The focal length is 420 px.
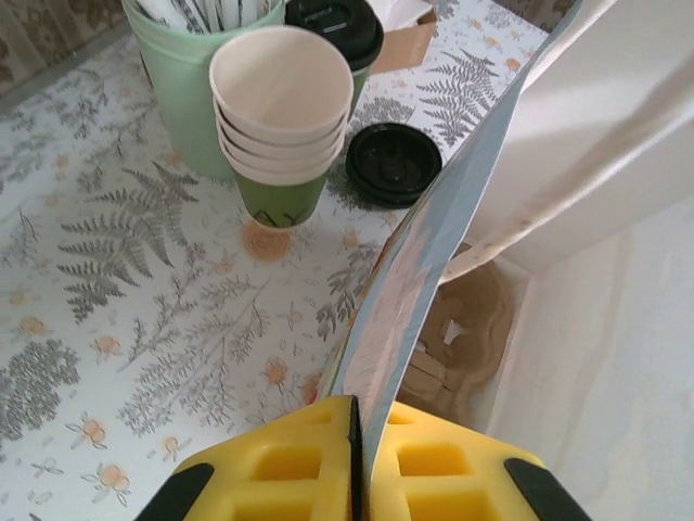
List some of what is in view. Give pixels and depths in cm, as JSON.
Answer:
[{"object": "cardboard box", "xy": [407, 38], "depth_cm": 45.5}, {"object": "loose black lid", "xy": [394, 163], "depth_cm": 41.7}, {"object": "takeout coffee", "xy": [336, 22], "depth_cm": 34.0}]

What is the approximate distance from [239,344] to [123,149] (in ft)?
0.73

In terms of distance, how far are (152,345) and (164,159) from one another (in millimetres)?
179

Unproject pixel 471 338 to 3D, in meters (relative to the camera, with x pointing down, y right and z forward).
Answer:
(0.061, 0.096, 0.335)

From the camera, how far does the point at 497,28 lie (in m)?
0.56

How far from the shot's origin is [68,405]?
12.12 inches

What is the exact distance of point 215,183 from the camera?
1.312 ft

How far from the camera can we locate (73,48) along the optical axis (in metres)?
0.45

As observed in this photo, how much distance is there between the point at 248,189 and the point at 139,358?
15.8cm

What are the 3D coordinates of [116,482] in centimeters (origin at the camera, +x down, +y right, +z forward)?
(15.6, -16.5, 29.4)

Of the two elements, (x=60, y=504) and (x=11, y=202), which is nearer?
(x=60, y=504)

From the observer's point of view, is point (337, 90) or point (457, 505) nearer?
point (457, 505)

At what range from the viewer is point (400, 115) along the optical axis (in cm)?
47.1

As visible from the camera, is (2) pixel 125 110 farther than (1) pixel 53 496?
Yes

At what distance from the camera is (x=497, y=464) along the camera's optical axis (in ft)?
0.21

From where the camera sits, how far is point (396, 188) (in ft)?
1.31

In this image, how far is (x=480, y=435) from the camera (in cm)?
7.2

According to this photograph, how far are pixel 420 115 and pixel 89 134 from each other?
33.9 centimetres
